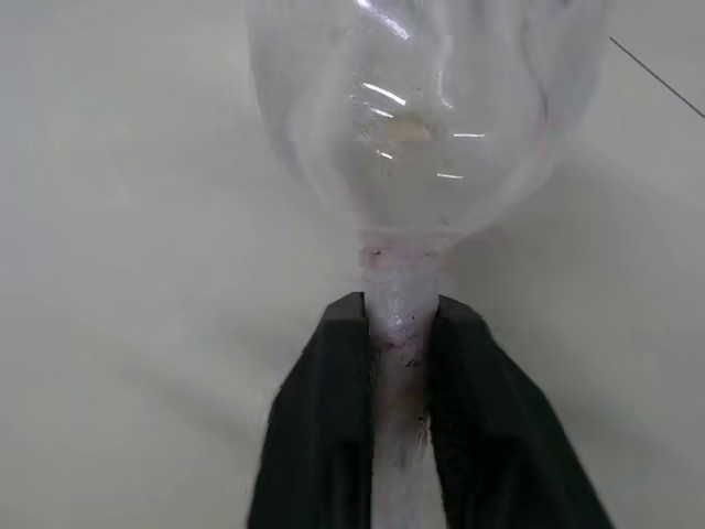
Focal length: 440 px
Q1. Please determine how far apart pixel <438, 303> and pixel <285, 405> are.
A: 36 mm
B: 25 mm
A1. A

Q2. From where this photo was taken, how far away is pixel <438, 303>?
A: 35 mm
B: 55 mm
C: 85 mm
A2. C

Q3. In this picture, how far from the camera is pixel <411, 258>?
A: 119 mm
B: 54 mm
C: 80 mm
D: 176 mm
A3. C

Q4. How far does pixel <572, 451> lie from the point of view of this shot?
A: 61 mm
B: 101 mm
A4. A

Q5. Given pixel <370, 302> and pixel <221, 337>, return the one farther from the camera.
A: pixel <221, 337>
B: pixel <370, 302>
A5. A

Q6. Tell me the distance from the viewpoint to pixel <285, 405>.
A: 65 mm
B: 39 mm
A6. A

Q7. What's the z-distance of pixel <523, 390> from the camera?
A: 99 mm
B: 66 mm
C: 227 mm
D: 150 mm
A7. B

